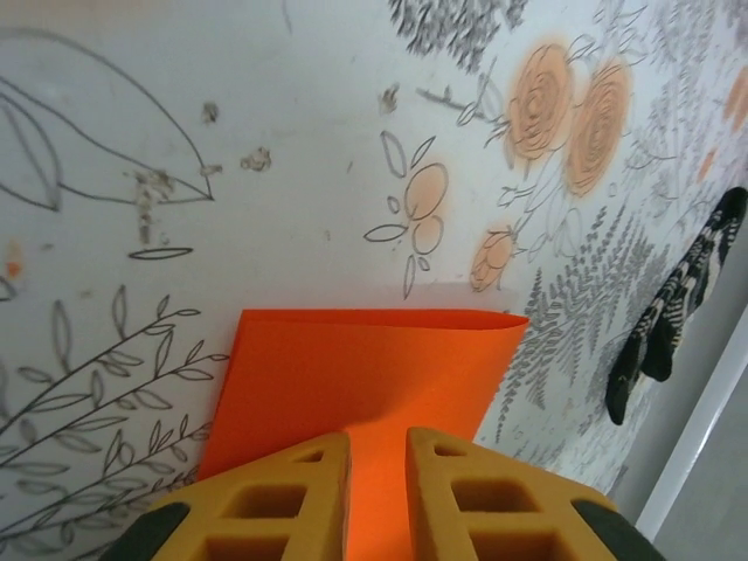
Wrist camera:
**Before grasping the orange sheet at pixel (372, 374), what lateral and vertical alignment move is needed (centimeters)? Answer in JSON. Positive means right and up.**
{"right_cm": -0.1, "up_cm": 1.4}

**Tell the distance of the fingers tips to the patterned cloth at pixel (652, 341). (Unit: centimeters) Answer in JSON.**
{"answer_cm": 29.6}

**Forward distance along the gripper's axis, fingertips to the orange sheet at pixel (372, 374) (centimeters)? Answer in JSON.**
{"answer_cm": 0.7}

